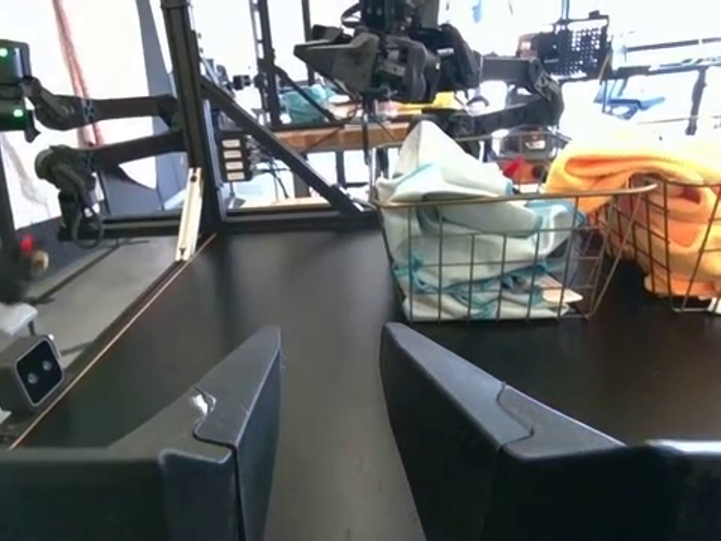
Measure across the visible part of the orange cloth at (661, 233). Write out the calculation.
Real size: about 13.2 cm
Edge pixels: (661, 294), (663, 142)
Size in the image = sqrt((663 - 661)^2 + (294 - 142)^2) = 152 px
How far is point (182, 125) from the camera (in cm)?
72.5
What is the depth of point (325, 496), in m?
0.286
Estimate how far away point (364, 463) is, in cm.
30.5
